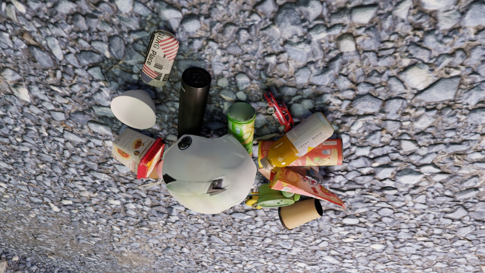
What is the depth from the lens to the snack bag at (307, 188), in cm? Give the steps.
Opposite edges: (270, 184), (345, 205)
Physical size parallel to the image plane ≈ 21.7 cm
Size in pixels = √((345 - 270)² + (205 - 184)²) = 78 px
Focal length ≈ 350 px
Depth = focal length · physical size / size in pixels = 350 · 21.7 / 78 = 97.4 cm
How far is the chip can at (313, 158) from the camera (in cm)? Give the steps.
Opposite edges: (257, 154), (342, 152)
Physical size parallel to the image plane ≈ 22.1 cm
Size in pixels = √((342 - 257)² + (154 - 152)²) = 85 px
Depth = focal length · physical size / size in pixels = 350 · 22.1 / 85 = 91.0 cm
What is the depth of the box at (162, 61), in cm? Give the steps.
Opposite edges: (168, 31), (151, 85)
Physical size parallel to the image plane ≈ 12.9 cm
Size in pixels = √((168 - 151)² + (85 - 31)²) = 57 px
Depth = focal length · physical size / size in pixels = 350 · 12.9 / 57 = 79.2 cm
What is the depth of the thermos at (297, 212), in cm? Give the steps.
Opposite edges: (280, 220), (321, 206)
Physical size parallel to the image plane ≈ 14.4 cm
Size in pixels = √((321 - 280)² + (220 - 206)²) = 43 px
Depth = focal length · physical size / size in pixels = 350 · 14.4 / 43 = 117.2 cm
